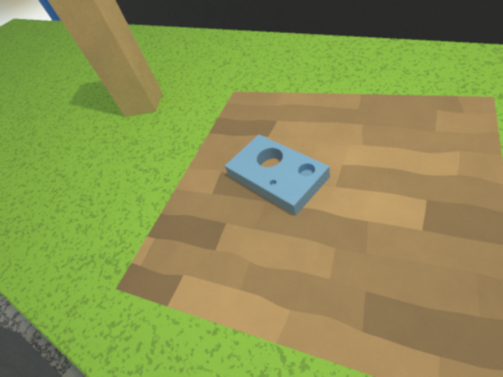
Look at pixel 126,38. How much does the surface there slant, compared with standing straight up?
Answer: roughly 0°
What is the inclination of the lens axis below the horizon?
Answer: roughly 49°
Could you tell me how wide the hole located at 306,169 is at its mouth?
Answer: roughly 0.7in
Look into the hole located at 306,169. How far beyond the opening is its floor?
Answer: roughly 0.4in
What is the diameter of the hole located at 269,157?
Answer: roughly 1.1in
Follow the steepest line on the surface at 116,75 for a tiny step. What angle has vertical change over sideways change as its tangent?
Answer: roughly 90°
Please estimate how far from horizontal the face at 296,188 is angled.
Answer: roughly 0°
